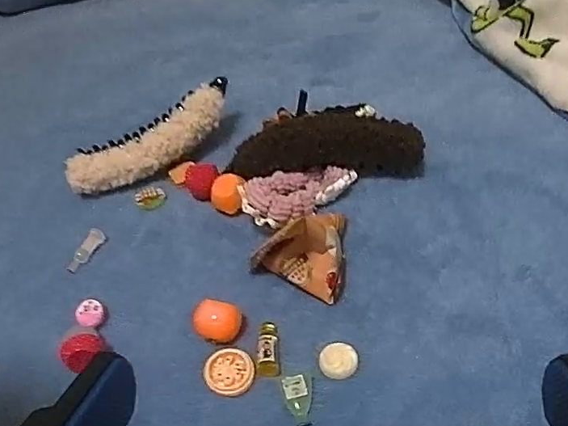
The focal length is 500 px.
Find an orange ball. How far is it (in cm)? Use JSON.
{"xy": [217, 322], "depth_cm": 23.8}
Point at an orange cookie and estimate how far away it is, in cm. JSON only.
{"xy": [226, 373], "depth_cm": 22.8}
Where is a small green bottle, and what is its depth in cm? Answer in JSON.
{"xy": [267, 340], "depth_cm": 23.9}
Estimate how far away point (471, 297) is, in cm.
26.0
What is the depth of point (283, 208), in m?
0.282
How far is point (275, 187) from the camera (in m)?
0.301
